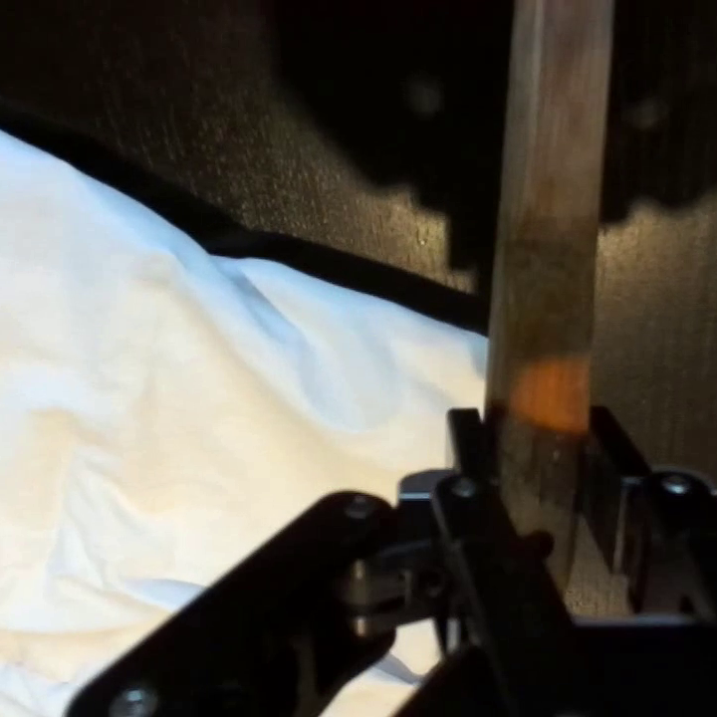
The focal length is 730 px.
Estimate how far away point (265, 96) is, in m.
0.197
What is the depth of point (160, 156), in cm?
21.0
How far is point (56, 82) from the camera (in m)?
0.201
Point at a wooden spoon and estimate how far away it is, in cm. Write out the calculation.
Location: (552, 180)
Endpoints: (492, 291), (594, 298)
Apparent span = √((594 − 492)² + (298 − 291)²) = 102 px
Real span ≈ 2.1 cm
Distance from the camera = focal length × real span / apparent span = 730 × 2.1 / 102 = 15.0 cm
